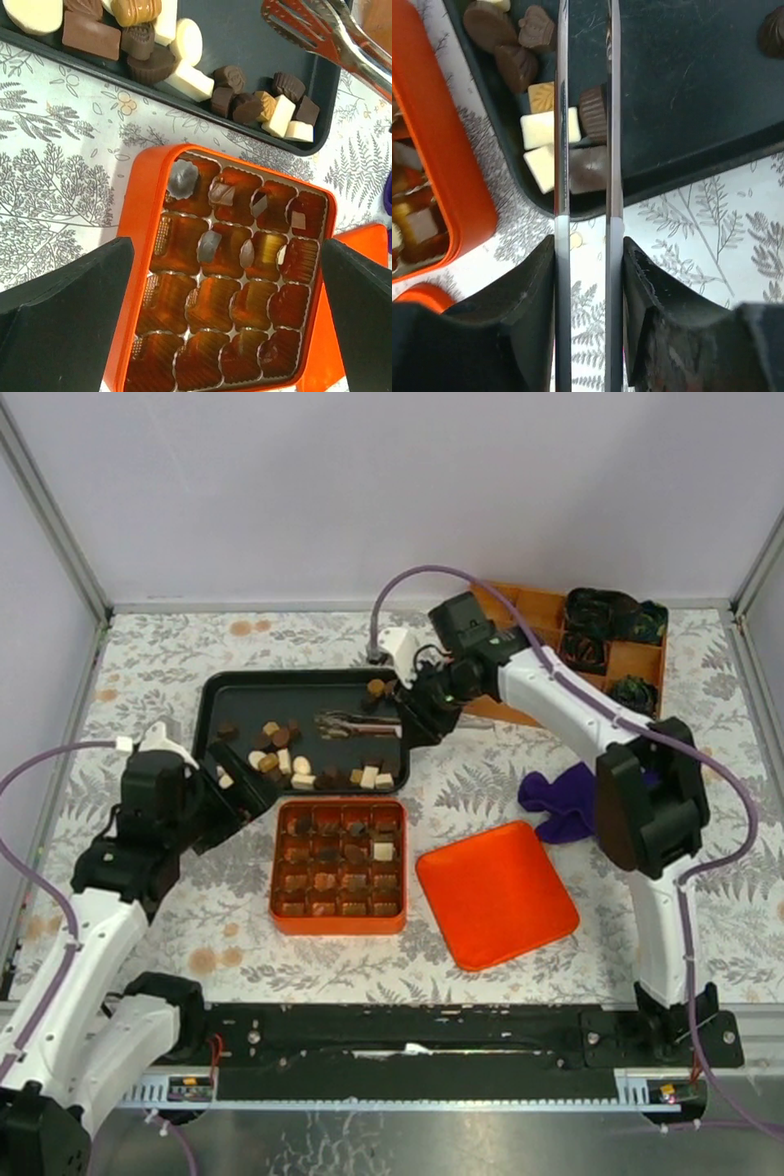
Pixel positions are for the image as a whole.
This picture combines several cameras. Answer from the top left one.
Input: How far are the tips of the gripper jaws from the orange compartment box seen at [180, 245]? I need it in millimeters. Just the number.
Output: 138
Input: Can you see if the black tray seen at [244, 33] is left of the fingertips?
Output: Nope.
Input: Distance the end effector must still advance to draw level with the black tray seen at [244, 33]? I need it in millimeters. Just the number.
Output: 244
